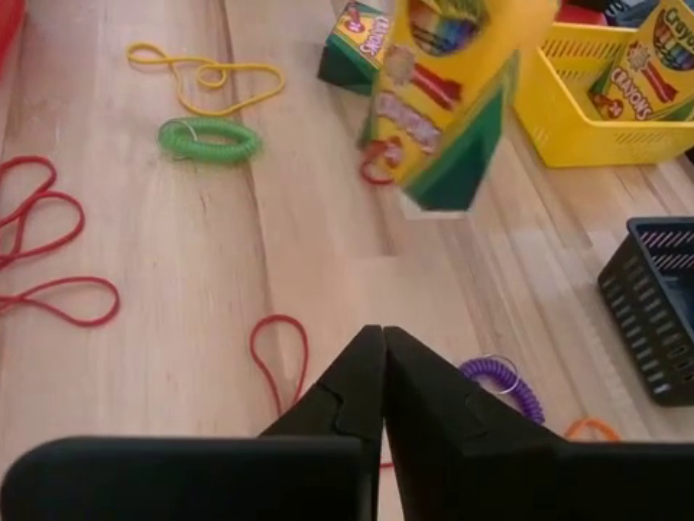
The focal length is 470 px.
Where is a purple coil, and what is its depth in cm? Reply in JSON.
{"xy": [487, 368], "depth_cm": 25.6}
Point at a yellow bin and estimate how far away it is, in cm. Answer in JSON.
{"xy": [577, 139], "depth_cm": 32.8}
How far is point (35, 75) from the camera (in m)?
0.297
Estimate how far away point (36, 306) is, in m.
0.224
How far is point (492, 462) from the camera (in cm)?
4.8
